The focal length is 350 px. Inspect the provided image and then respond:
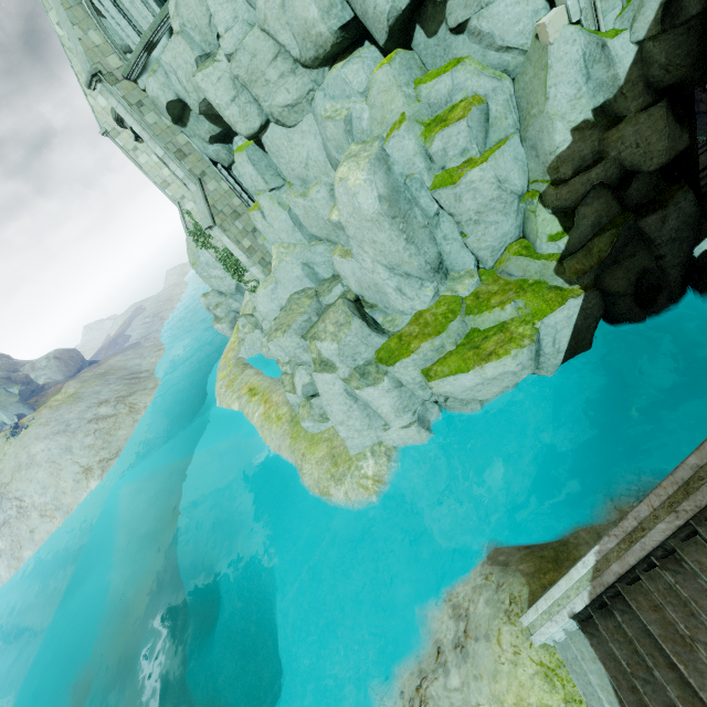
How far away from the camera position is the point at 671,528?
491cm

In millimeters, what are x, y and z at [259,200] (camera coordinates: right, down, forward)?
(-4221, -6837, 15797)

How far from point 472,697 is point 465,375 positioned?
24.0 ft

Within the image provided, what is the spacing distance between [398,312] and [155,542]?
26.4 meters

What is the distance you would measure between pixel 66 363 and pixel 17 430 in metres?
11.4

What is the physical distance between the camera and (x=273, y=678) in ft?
46.1

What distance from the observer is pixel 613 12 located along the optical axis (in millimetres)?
7559

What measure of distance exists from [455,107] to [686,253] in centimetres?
759

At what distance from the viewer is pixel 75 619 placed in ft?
76.9

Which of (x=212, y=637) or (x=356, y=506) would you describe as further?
(x=212, y=637)

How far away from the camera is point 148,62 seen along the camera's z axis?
13906mm

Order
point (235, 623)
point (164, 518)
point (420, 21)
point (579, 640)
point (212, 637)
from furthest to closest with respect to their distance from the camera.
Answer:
point (164, 518) → point (212, 637) → point (235, 623) → point (420, 21) → point (579, 640)

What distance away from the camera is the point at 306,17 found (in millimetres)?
9664

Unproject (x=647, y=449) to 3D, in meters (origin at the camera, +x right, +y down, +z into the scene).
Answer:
(7.53, 2.44, 9.04)

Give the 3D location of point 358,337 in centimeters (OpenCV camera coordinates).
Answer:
(17, -54, 1200)

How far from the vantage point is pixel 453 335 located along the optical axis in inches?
448

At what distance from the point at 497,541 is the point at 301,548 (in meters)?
7.48

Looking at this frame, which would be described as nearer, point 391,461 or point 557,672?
point 557,672

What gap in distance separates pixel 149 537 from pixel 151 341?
34.6 metres

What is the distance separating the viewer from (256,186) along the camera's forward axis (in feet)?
51.1

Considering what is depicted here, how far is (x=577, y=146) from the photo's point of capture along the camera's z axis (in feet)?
28.9

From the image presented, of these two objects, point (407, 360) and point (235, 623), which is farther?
point (235, 623)

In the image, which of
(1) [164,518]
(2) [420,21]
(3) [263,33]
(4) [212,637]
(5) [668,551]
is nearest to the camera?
(5) [668,551]
